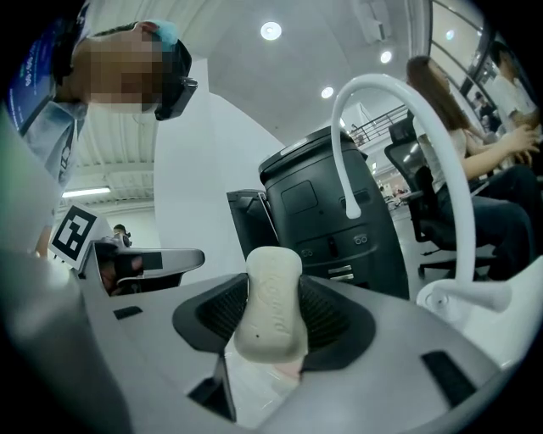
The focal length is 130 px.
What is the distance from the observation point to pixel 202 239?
332 millimetres

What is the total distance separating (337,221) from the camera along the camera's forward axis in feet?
1.617

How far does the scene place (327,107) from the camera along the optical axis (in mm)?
3597

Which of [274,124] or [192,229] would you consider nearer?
[192,229]

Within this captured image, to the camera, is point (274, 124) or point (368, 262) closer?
point (368, 262)

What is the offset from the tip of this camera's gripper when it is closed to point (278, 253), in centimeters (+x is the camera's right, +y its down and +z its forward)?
(1.2, -1.9, 0.3)

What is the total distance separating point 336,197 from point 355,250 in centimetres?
23.3

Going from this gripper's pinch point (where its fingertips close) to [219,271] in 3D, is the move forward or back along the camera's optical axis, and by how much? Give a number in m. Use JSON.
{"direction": "forward", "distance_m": 0.234}

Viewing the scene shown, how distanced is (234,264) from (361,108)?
5.626 m

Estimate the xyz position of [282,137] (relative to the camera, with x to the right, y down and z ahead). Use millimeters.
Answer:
(454, -3483, 5247)

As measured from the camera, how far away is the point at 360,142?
3.430 metres

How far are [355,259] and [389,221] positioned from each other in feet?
0.690

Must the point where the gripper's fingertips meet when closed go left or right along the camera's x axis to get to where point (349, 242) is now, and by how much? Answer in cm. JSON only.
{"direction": "right", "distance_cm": 31.9}

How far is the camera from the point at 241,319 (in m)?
0.092

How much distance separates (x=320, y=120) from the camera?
4.212m

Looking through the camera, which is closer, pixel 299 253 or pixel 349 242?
pixel 349 242

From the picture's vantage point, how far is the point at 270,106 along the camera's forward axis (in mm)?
3666

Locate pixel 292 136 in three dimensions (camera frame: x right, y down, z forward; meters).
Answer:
(0.867, -3.502, 5.183)

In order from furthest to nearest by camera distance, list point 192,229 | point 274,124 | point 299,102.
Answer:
point 274,124 > point 299,102 > point 192,229

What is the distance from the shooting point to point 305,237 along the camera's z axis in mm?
559

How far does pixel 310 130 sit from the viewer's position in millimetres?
4798

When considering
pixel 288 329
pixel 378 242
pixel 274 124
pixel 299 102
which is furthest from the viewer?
pixel 274 124

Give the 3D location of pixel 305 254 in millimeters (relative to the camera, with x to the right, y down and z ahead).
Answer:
(150, 179, 560)

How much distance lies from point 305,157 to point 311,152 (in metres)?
0.034

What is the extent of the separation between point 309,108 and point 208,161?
5.185 metres

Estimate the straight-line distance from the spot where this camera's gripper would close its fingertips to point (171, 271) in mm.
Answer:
105

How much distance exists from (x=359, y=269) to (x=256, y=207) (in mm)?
725
